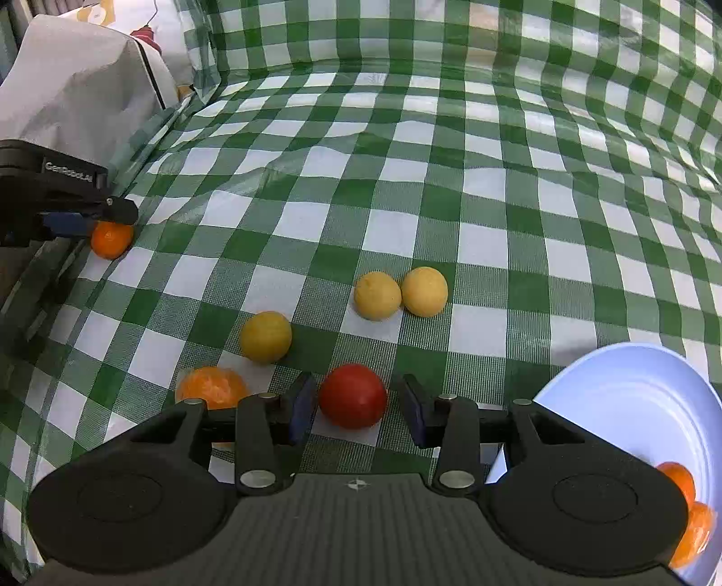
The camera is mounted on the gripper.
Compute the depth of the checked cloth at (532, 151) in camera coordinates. ~0.249 metres.
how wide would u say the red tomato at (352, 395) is ~0.029 metres.
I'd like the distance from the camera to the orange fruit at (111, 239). ~0.205 metres.
